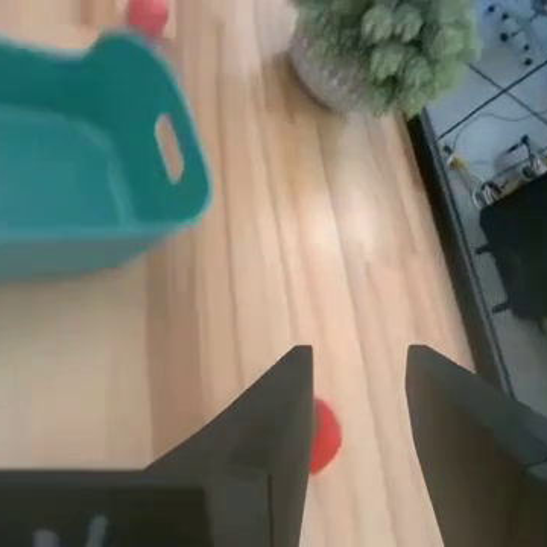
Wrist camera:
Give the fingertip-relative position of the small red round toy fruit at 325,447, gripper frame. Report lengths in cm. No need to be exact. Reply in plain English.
Measured from the fingertips in the gripper frame, the small red round toy fruit at 325,447 lies 1 cm to the left, 11 cm down and 10 cm forward.
